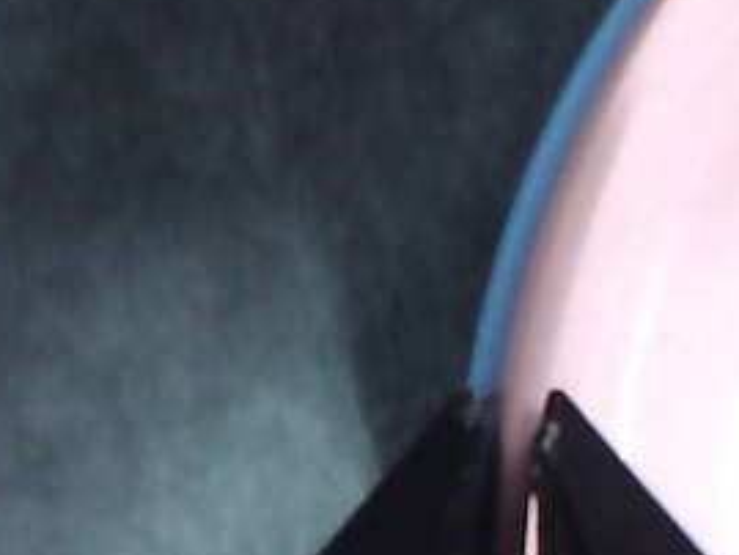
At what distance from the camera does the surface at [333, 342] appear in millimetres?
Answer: Around 155 millimeters
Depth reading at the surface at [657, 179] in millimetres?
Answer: Around 143 millimeters
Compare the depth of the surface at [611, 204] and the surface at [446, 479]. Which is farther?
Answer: The surface at [611, 204]
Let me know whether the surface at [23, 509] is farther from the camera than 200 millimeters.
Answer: No
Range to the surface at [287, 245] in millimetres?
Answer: Around 151 millimeters
